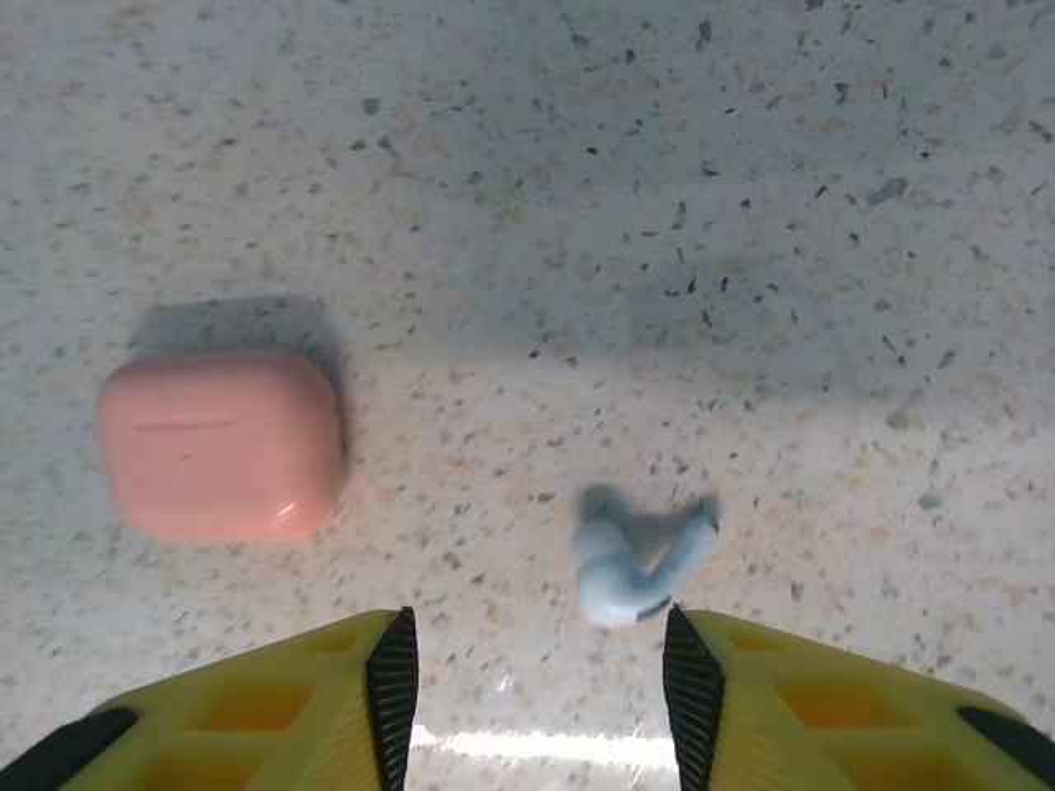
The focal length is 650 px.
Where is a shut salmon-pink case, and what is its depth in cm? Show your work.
Location: (220, 445)
Endpoints: (104, 456), (343, 440)
Size in the image = sqrt((343 - 104)**2 + (456 - 440)**2) = 240 px
Real size ~ 5.7 cm
Distance = focal length * real size / size in the image = 650 * 5.7 / 240 = 15.4 cm
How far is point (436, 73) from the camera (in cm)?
13.9
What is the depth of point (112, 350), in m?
0.169
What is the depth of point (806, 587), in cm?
13.5
